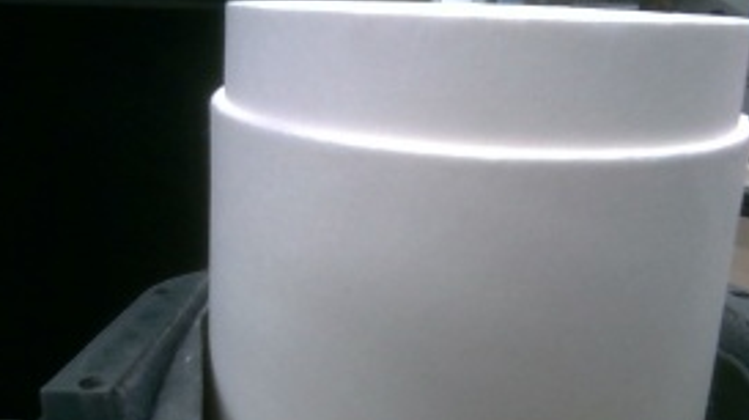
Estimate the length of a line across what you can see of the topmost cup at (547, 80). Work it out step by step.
Real span ≈ 5.3 cm
Endpoints: (224, 66), (743, 90)
Span in the image = sqrt((743 - 224)^2 + (90 - 66)^2) = 520 px
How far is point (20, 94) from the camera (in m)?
0.958
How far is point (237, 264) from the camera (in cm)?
6.5
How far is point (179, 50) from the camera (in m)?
1.125
